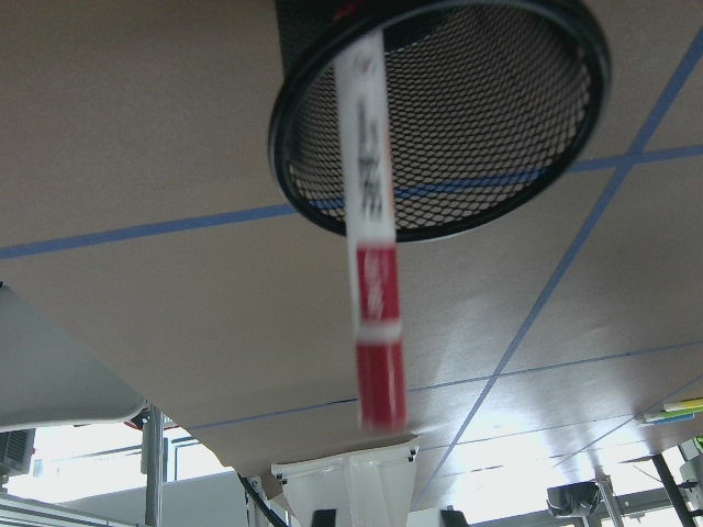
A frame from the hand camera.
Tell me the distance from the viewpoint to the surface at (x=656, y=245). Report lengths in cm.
The surface at (x=656, y=245) sits about 42.5 centimeters away.
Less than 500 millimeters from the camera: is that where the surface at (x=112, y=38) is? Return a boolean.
True
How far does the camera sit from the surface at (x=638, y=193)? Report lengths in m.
Depth: 0.358 meters.
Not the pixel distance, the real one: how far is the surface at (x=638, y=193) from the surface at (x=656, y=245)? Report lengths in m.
Straight line: 0.092 meters.
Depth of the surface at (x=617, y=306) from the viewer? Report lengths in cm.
The surface at (x=617, y=306) sits about 52.6 centimeters away.
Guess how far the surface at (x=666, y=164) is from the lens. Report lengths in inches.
Roughly 13.1 inches.
